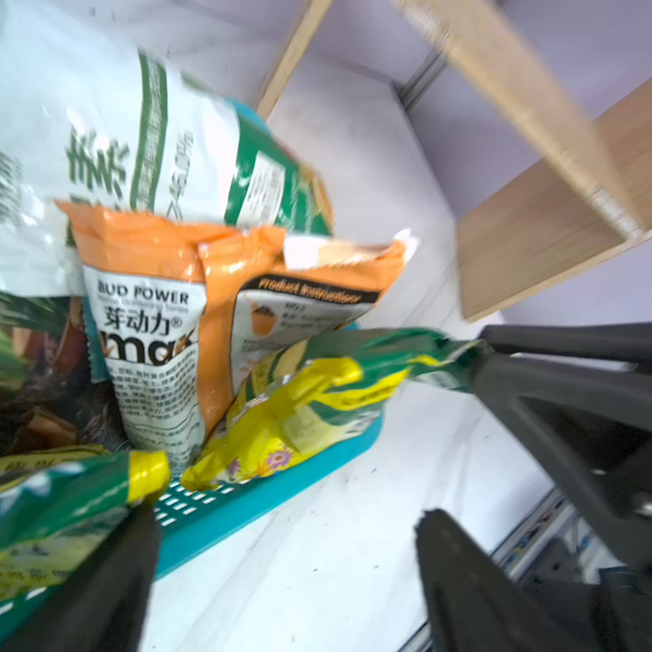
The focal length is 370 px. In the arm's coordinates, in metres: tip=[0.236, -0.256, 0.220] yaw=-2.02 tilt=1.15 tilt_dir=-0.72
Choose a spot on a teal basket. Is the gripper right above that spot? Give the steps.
Teal basket: pixel (198, 517)
Spot straight below the gripper: (192, 552)
Error right in the picture ≈ 0.000 m
Error up in the picture ≈ 0.013 m
Picture right, in the arm's axes = (cos(yaw), sin(yaw)) = (cos(-2.02), sin(-2.02)) = (-0.434, -0.901)
Picture up, in the arm's axes = (-sin(yaw), cos(yaw)) = (0.901, -0.434)
Move = error right × picture right + error up × picture up = 0.000 × (-0.434, -0.901) + 0.013 × (0.901, -0.434) = (0.012, -0.006) m
Goal = tip + move = (0.236, -0.256) + (0.012, -0.006) = (0.248, -0.262) m
Length of the move = √(0.012² + (-0.006)²) = 0.013 m
Lined up (within 0.02 m)? 0.013 < 0.02, so yes
